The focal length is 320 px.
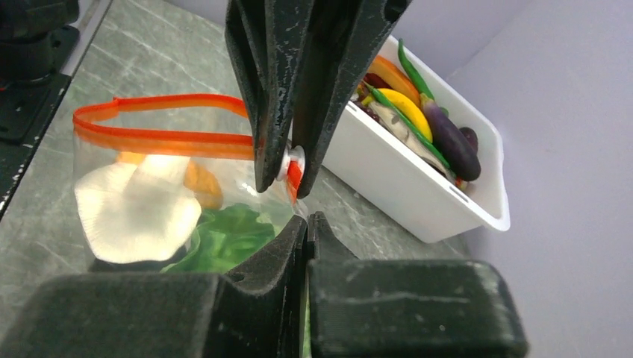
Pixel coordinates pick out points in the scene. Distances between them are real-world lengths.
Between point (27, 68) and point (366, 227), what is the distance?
0.481m

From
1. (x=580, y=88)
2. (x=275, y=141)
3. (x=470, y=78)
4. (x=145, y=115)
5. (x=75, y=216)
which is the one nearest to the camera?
(x=275, y=141)

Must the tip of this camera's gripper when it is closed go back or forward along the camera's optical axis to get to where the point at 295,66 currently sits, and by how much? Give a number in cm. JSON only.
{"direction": "back", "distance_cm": 4.0}

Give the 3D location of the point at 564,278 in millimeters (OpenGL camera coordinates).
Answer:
(389, -162, -514)

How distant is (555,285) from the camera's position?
52.2 centimetres

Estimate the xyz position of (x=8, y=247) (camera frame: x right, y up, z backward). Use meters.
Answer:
(-0.284, -0.063, -0.290)

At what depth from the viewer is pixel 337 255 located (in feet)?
0.295

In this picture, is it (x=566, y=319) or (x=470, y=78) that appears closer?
(x=566, y=319)

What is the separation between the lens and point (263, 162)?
0.131 m

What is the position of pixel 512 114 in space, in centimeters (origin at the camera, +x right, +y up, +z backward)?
(39.2, 13.0, -66.2)

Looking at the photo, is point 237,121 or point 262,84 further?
point 237,121

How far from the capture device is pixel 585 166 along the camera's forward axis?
0.528 meters

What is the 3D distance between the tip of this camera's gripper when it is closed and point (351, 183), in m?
0.406

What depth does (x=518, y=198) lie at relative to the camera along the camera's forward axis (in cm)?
60.8

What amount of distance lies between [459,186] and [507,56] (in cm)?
33.6

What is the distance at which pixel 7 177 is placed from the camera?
1.036ft

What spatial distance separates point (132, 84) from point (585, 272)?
72.8 centimetres

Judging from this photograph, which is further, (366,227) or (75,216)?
(366,227)

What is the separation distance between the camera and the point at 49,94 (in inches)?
14.82

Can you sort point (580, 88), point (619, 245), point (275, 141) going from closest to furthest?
point (275, 141)
point (619, 245)
point (580, 88)

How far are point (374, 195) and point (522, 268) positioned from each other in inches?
11.79

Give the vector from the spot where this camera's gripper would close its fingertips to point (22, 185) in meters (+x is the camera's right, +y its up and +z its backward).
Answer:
(-0.294, 0.011, -0.170)

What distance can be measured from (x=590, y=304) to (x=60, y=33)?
83.8 cm

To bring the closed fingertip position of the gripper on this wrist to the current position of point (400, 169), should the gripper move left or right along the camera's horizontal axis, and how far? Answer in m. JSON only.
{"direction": "right", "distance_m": 0.120}

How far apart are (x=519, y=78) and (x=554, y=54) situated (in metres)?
0.070

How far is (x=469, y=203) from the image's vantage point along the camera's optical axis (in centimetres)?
46.1

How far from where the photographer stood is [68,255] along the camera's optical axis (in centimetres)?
30.9
